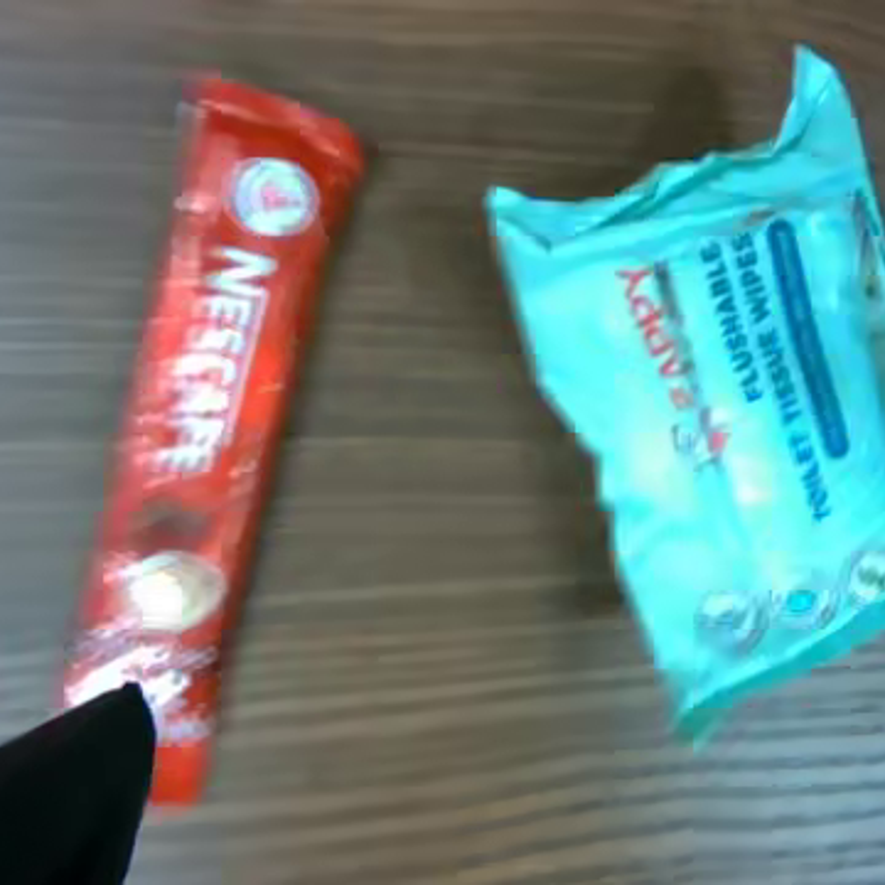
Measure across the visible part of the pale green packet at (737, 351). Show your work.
Actual span: about 10.7 cm
Opposite edges: (663, 166), (856, 645)
Apparent span = sqrt((856 - 663)^2 + (645 - 166)^2) = 516 px
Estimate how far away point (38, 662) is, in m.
0.172
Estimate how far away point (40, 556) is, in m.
0.169
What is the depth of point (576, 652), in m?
0.194
